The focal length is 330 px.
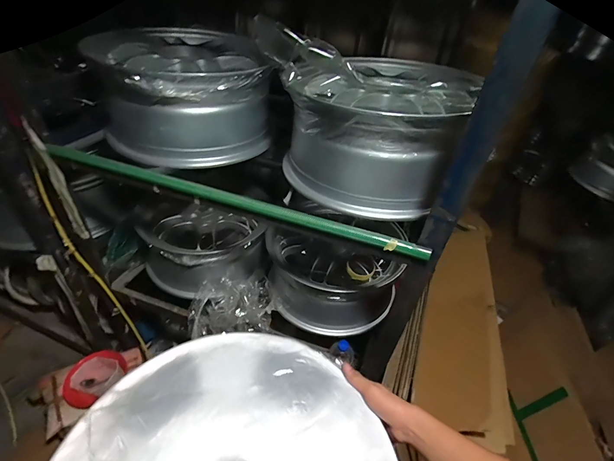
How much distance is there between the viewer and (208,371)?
560 millimetres

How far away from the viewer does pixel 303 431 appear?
19.85 inches

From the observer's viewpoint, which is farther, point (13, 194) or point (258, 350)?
point (13, 194)

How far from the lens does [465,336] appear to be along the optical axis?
1375mm

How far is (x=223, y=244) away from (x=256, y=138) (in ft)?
1.21

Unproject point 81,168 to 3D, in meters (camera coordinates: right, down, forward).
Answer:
(-0.538, -0.148, 0.781)

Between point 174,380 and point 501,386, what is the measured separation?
142.2 cm

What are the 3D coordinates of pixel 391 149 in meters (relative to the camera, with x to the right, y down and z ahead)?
(0.157, -0.150, 0.605)

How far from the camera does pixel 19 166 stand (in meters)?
0.91

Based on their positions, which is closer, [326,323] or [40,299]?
[326,323]

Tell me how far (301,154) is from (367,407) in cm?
52.2

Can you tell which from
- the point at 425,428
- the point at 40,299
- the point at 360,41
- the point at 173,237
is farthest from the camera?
the point at 40,299

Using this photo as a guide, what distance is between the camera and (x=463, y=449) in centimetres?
45.1

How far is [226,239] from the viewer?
1.11 meters

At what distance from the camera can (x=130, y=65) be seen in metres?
0.72

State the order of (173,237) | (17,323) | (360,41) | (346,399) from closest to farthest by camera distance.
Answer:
1. (346,399)
2. (360,41)
3. (173,237)
4. (17,323)

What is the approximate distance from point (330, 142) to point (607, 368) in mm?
1693

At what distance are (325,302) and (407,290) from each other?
1.211ft

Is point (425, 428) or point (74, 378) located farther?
point (74, 378)

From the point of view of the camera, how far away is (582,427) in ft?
4.51

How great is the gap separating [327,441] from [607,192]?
2.57 metres

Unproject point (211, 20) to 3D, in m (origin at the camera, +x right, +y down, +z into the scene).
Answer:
(-0.300, -0.661, 1.032)

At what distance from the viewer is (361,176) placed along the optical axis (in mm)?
651
